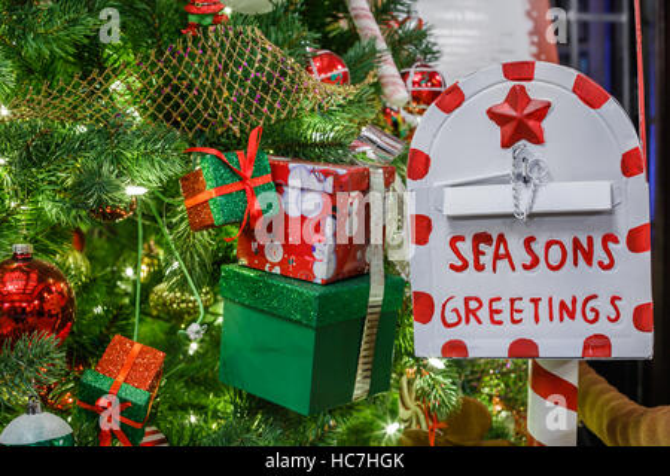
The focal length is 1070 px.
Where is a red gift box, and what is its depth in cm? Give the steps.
Location: (314, 222)
Endpoints: (262, 269), (392, 167)
Size in pixels = √((392 - 262)² + (269 - 167)²) = 165 px
True size ≈ 16.7 cm
Distance from the camera = focal length × true size / size in pixels = 1070 × 16.7 / 165 = 108.3 cm
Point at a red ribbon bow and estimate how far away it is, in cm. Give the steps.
Location: (241, 185)
Endpoints: (228, 240), (255, 128)
Size in pixels = √((255 - 228)² + (240 - 128)²) = 115 px
True size ≈ 11.5 cm
Distance from the camera = focal length × true size / size in pixels = 1070 × 11.5 / 115 = 107.0 cm
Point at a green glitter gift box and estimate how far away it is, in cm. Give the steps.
Location: (302, 336)
Endpoints: (222, 332), (392, 344)
Size in pixels = √((392 - 222)² + (344 - 332)²) = 170 px
True size ≈ 17.5 cm
Distance from the camera = focal length × true size / size in pixels = 1070 × 17.5 / 170 = 110.1 cm
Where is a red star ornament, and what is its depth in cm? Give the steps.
Location: (520, 118)
Endpoints: (517, 85), (521, 139)
Size in pixels = √((521 - 517)² + (139 - 85)²) = 54 px
True size ≈ 5.0 cm
Distance from the camera = focal length × true size / size in pixels = 1070 × 5.0 / 54 = 99.1 cm
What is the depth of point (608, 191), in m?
0.973
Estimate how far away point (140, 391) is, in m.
1.076
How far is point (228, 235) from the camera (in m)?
1.215
